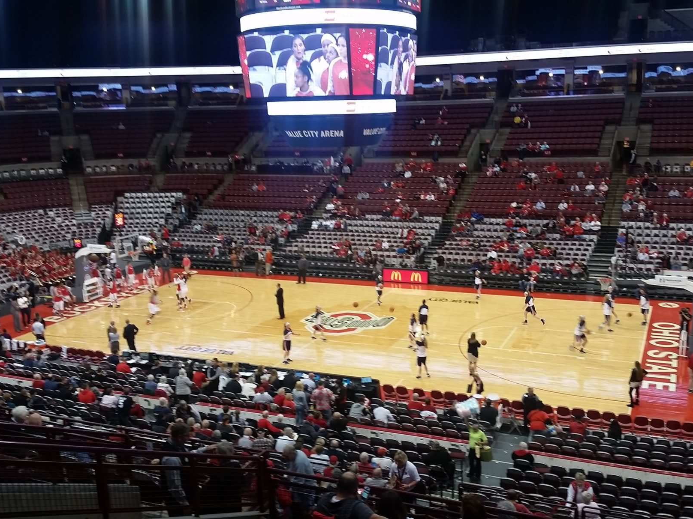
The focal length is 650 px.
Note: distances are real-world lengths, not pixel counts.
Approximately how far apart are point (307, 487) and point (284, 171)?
3744 centimetres

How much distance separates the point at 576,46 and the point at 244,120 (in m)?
24.6

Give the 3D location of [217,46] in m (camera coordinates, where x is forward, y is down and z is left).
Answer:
(46.96, -15.30, 9.22)

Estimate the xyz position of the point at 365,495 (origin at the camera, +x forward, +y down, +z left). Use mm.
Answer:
(7998, 2914, -233)

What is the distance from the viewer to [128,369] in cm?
1796

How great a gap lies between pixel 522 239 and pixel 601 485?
21983 mm

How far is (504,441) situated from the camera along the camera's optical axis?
1395cm

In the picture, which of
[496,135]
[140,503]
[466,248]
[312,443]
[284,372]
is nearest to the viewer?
[140,503]

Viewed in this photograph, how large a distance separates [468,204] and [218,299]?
573 inches

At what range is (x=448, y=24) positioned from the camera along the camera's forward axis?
45.8 metres

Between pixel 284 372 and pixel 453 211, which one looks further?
pixel 453 211

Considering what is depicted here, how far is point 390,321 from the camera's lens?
80.8 feet

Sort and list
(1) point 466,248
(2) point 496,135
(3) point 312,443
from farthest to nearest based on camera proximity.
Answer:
(2) point 496,135 → (1) point 466,248 → (3) point 312,443

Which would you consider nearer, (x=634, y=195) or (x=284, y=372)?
(x=284, y=372)

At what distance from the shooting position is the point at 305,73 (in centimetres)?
2008

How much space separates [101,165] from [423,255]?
2660cm

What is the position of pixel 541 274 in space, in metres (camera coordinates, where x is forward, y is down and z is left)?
(29.18, 0.69, -8.89)

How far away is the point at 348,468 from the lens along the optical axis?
32.7 feet

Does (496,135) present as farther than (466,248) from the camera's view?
Yes

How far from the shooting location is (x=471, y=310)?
25.9 m

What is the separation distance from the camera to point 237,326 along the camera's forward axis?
80.8 ft

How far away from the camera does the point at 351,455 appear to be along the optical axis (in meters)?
11.5

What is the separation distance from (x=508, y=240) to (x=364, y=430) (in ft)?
64.9
